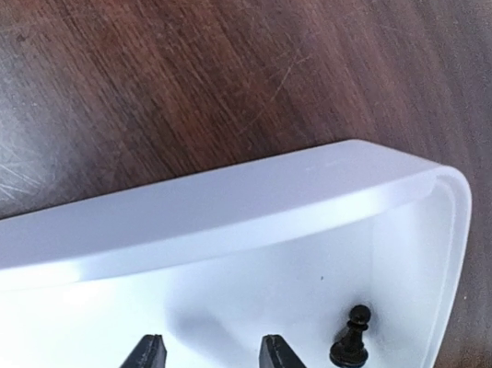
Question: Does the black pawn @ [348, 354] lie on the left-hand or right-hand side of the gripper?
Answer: Right, I think.

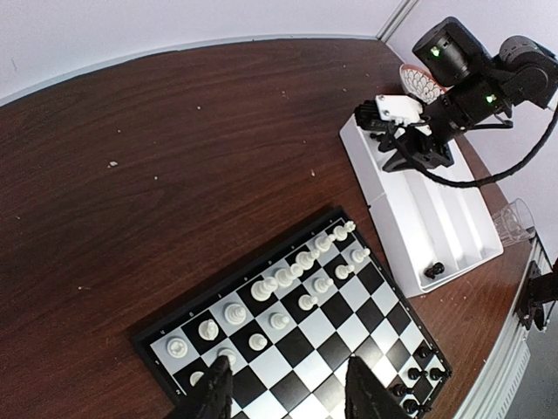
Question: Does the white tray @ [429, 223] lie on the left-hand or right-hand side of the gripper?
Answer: Right, I think.

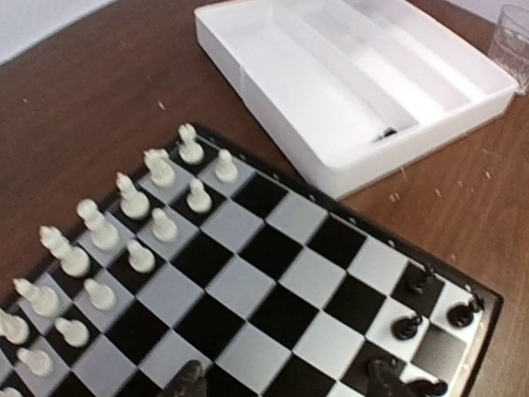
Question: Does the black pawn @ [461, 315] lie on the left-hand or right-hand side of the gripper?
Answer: Right, I think.

